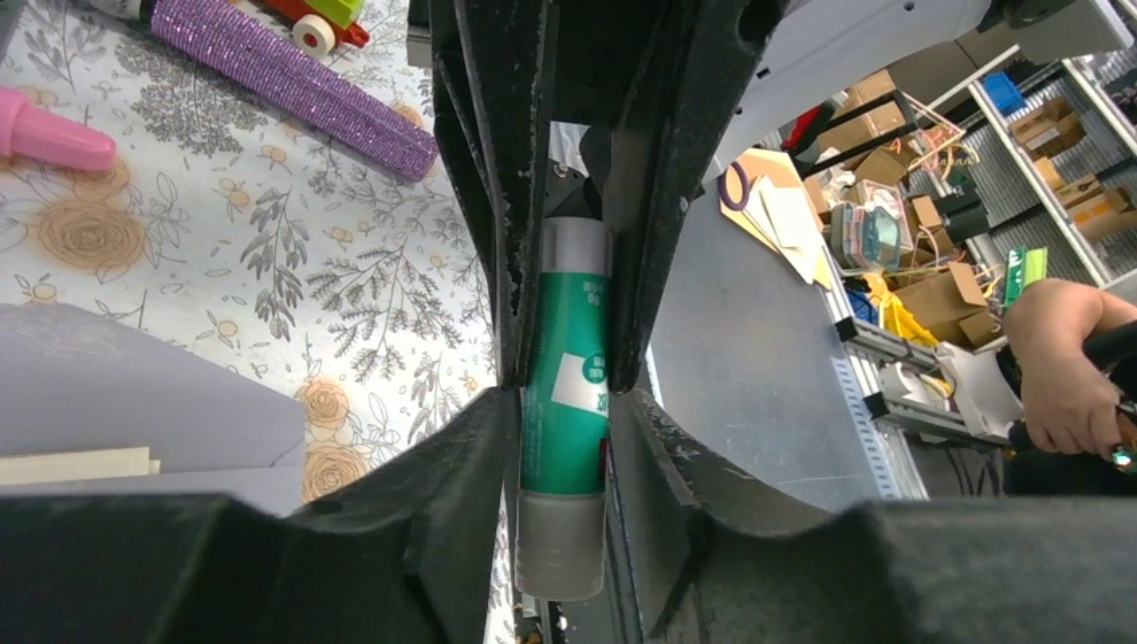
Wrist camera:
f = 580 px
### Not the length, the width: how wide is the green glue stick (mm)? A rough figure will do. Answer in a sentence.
The green glue stick has a width of 18mm.

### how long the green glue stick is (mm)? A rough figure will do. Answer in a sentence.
The span of the green glue stick along its longest direction is 81mm.

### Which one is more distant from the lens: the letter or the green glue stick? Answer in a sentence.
For the letter versus the green glue stick, the deeper object is the letter.

